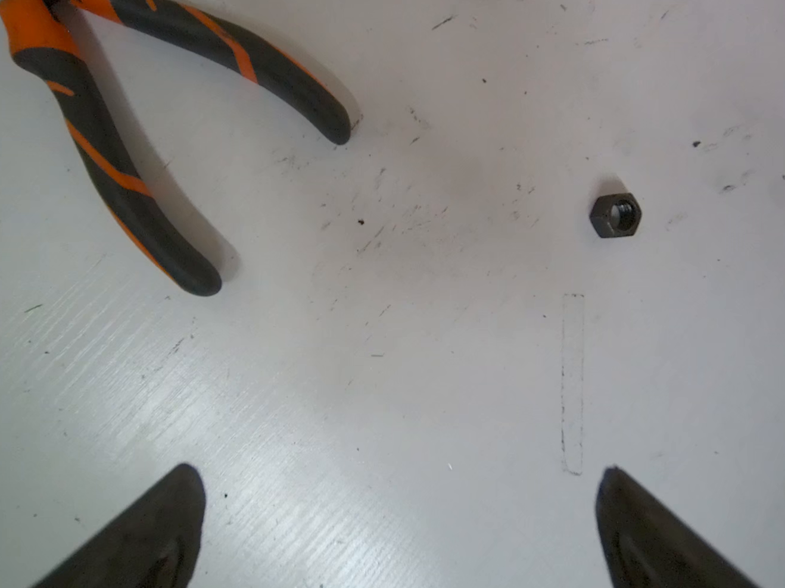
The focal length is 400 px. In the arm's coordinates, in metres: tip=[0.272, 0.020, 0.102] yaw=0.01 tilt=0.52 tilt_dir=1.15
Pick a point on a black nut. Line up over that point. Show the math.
Black nut: at (614, 215)
Spot straight below the gripper: (349, 384)
Offset right in the picture ≈ 0.136 m
Offset up in the picture ≈ 0.076 m
Picture right, in the arm's axes = (cos(yaw), sin(yaw)) = (cos(0.01), sin(0.01)) = (1.000, 0.010)
Picture up, in the arm's axes = (-sin(yaw), cos(yaw)) = (-0.010, 1.000)
Move = offset right · picture right + offset up · picture up = 0.136 · (1.000, 0.010) + 0.076 · (-0.010, 1.000) = (0.135, 0.077) m
Target = tip + move = (0.272, 0.020) + (0.135, 0.077) = (0.407, 0.097) m
Length of the move = √(0.135² + 0.077²) = 0.155 m
Lined up to begin with (within 0.02 m)? 0.155 ≥ 0.02, so no
